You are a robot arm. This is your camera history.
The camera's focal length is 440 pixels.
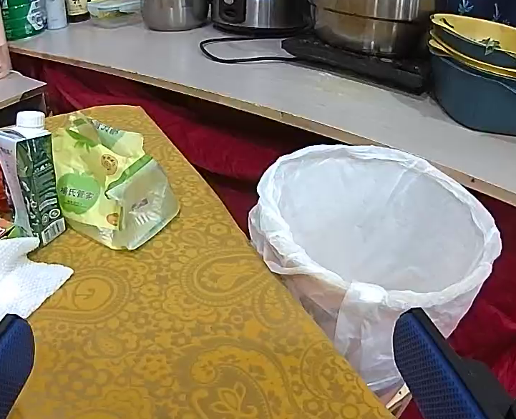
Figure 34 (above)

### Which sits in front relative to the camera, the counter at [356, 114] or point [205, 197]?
point [205, 197]

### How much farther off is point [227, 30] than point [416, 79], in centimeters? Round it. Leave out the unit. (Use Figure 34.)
31

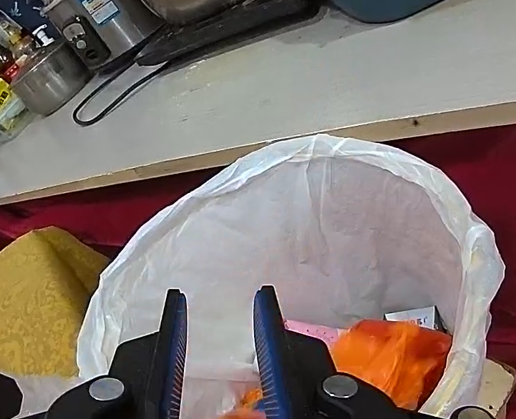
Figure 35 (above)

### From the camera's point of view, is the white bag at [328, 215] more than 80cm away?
No.

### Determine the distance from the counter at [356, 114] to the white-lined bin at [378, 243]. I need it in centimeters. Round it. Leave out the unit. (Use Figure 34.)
19

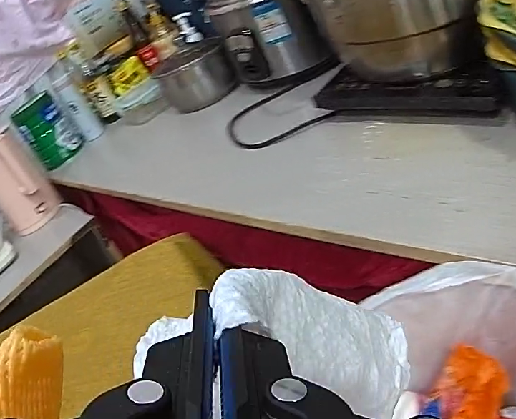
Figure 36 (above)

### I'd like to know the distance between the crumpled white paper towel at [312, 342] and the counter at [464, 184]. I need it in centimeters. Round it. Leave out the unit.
36

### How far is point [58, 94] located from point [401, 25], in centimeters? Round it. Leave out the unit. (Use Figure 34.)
78

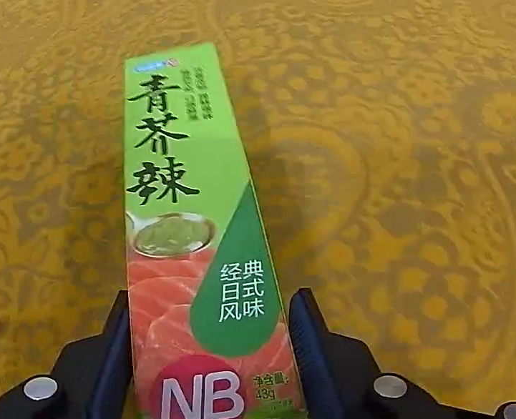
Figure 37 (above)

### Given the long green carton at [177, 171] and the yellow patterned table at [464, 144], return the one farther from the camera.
yellow patterned table

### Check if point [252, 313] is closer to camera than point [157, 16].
Yes.

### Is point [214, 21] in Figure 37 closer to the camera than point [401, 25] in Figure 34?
Yes.

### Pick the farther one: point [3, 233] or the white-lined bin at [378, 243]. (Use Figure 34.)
white-lined bin at [378, 243]

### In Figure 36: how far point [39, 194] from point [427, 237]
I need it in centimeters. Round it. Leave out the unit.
87

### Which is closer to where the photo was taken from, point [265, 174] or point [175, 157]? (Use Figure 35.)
point [265, 174]

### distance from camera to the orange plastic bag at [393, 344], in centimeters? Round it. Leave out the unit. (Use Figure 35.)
28

